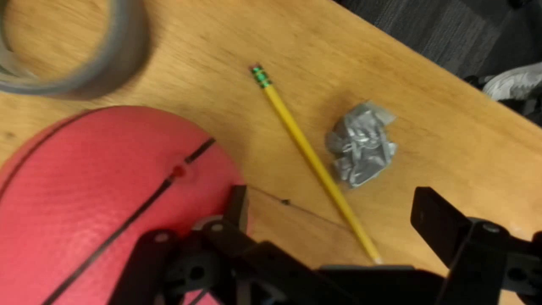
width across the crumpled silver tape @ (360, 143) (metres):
0.053
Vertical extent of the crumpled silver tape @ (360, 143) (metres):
0.025
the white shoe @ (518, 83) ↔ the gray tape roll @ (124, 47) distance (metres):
1.335
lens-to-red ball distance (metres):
0.112
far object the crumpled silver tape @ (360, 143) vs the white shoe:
white shoe
